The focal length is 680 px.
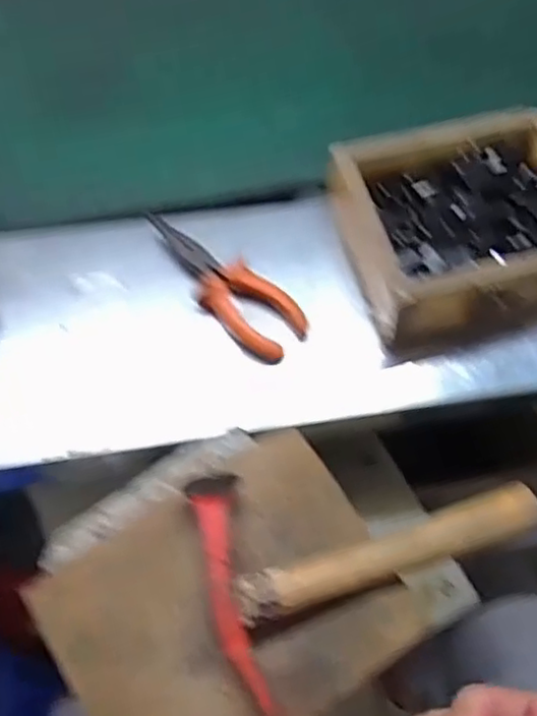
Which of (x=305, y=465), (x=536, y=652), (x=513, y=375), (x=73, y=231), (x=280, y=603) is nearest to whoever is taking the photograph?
(x=280, y=603)

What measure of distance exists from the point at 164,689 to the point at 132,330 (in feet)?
0.835

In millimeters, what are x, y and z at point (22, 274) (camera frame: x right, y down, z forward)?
(-186, -63, 528)

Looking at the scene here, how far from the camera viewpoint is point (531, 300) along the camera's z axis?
49.0 cm

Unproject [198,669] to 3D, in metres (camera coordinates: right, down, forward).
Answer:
(-0.038, 0.173, 0.378)

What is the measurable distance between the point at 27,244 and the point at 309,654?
0.365 metres

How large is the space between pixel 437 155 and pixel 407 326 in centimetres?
15.3

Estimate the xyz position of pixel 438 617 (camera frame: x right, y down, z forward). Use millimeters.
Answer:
(136, 207, 532)

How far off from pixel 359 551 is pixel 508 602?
366 mm

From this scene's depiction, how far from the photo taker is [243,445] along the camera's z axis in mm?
441

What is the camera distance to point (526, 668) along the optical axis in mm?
651

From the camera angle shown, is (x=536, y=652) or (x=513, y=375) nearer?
(x=513, y=375)

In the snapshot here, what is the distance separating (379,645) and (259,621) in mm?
73

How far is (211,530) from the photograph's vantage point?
38.8 centimetres

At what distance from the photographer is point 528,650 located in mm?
656

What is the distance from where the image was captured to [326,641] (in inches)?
15.22

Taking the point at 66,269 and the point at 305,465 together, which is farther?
the point at 66,269

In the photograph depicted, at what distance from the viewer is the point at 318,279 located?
55.4 centimetres

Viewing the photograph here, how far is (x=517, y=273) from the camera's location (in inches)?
18.63

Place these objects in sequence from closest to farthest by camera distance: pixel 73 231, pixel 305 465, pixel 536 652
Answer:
1. pixel 305 465
2. pixel 73 231
3. pixel 536 652

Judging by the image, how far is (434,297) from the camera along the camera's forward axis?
0.458 meters

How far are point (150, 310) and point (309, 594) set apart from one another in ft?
0.826

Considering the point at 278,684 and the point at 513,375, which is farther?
the point at 513,375
